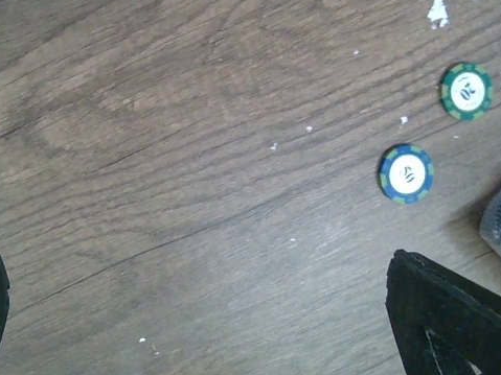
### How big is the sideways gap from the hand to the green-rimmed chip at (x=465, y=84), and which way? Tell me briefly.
Best guess: 186 millimeters to the right.

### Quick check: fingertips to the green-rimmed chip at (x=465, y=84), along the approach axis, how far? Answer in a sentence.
That'd be 195 millimeters.

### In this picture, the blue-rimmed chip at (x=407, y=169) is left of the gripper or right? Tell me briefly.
Hmm, right.

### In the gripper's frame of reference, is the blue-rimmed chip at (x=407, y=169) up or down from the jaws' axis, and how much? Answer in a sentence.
You'd move 69 millimeters down.

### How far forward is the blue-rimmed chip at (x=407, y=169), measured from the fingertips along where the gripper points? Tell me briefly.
Roughly 166 millimeters.

